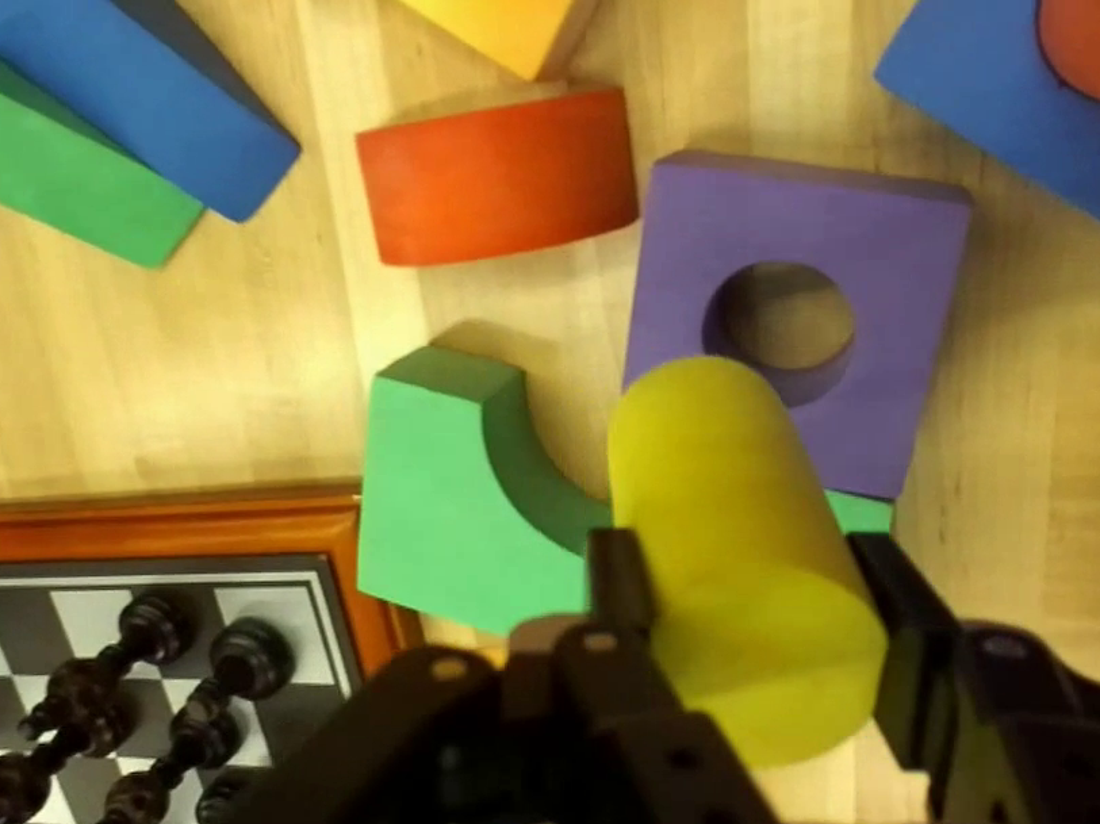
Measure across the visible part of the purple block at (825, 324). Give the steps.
Physical size ≈ 7.5 cm
Edges: (637, 289), (937, 346)
Size in the image = √((937 - 637)² + (346 - 289)²) = 305 px
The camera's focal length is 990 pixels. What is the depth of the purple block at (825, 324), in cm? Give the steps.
Depth = focal length × physical size / size in the image = 990 × 7.5 / 305 = 24.3 cm
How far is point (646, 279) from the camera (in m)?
0.255
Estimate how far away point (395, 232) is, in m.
0.275
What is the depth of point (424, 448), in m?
0.295
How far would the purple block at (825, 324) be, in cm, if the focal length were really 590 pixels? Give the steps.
Depth = focal length × physical size / size in the image = 590 × 7.5 / 305 = 14.5 cm
